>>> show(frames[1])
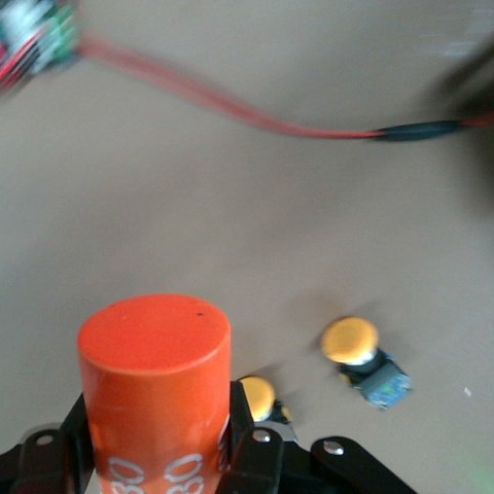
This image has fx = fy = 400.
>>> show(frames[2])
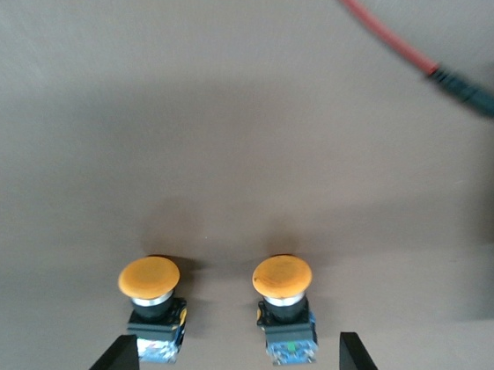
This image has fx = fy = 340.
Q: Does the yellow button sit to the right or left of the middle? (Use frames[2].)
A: Left
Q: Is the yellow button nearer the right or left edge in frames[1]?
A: Right
